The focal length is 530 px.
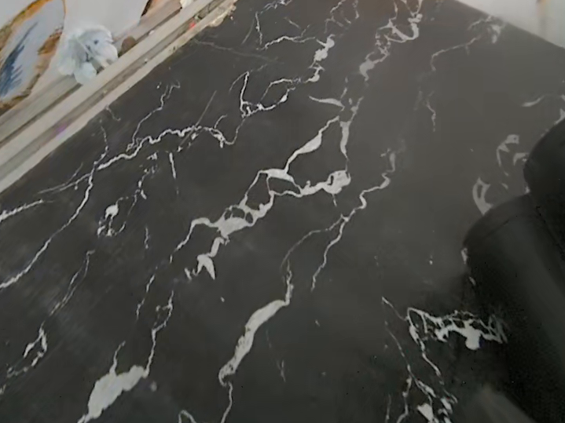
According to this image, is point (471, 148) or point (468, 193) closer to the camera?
point (468, 193)

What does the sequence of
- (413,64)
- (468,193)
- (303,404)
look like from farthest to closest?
1. (413,64)
2. (468,193)
3. (303,404)

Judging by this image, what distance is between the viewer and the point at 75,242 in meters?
0.26

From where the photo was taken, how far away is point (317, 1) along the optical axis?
422mm

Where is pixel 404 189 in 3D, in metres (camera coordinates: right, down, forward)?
(0.069, -0.015, 0.325)

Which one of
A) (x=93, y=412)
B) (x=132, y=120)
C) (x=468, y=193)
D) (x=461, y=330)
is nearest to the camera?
(x=93, y=412)

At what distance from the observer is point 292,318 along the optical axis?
0.26 metres

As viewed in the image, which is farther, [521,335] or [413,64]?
[413,64]

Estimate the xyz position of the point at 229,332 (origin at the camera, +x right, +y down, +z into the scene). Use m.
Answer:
(-0.026, 0.050, 0.252)

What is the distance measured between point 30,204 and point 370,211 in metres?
0.19

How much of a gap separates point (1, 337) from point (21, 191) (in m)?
0.08

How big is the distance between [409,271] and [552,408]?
0.272ft

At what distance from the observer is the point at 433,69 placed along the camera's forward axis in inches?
15.73

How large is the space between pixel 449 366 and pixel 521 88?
0.23m

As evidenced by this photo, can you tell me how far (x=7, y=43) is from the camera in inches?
12.36

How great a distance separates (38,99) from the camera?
363mm

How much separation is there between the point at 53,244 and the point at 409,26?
0.32 meters

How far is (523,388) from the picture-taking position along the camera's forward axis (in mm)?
260

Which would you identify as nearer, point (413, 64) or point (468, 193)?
point (468, 193)

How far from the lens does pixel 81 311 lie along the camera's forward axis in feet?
0.79

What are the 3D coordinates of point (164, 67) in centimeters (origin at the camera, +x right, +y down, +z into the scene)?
(-8.1, -9.2, 34.1)

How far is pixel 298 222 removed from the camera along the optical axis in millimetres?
295

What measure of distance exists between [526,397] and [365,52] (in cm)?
23.4
